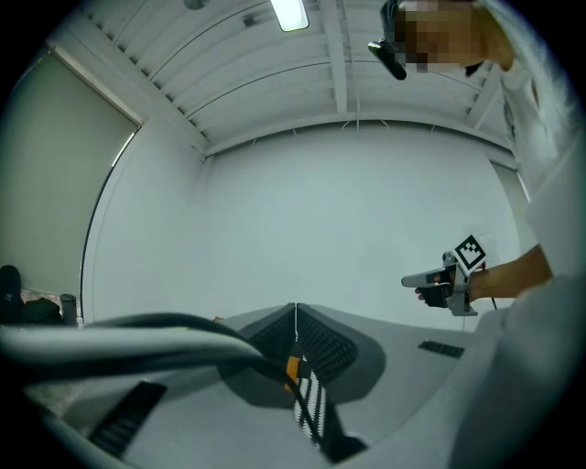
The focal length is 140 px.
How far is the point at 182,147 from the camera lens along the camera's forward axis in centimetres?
123.8

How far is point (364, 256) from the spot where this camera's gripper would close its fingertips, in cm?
89.6

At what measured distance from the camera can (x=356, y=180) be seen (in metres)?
1.009

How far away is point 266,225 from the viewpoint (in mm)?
1128

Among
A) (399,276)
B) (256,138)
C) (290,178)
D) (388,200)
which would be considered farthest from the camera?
(256,138)

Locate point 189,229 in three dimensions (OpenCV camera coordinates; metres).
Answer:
(-1.206, -0.051, 1.390)

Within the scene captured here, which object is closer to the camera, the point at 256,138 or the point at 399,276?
the point at 399,276

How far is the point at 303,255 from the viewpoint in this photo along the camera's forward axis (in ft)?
3.241

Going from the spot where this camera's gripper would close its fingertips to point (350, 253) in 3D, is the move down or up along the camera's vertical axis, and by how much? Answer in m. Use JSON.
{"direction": "down", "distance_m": 0.080}

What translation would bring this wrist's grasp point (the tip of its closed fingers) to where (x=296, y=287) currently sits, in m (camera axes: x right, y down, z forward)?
(0.009, 0.325, 0.833)

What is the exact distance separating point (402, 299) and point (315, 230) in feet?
2.523

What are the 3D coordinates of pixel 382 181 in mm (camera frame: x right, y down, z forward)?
(697, -411, 946)

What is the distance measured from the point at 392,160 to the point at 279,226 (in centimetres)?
112.0

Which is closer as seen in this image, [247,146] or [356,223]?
[356,223]

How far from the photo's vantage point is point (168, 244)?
111.7 cm

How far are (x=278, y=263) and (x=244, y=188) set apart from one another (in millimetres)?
828

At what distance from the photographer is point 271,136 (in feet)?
4.676

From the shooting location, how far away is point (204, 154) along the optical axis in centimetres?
152.5

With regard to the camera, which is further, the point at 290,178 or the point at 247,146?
the point at 247,146

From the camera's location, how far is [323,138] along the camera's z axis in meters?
1.208

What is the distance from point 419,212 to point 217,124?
2.242 metres

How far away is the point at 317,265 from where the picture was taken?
37.18 inches

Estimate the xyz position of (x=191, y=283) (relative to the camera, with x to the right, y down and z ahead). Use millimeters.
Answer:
(-1052, 514, 1196)

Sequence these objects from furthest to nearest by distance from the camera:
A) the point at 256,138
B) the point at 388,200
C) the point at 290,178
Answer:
the point at 256,138
the point at 290,178
the point at 388,200

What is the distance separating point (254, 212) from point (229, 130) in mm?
1204

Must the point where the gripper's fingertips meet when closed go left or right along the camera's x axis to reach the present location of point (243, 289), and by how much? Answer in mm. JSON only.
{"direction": "left", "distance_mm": 418}

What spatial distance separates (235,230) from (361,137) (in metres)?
1.482
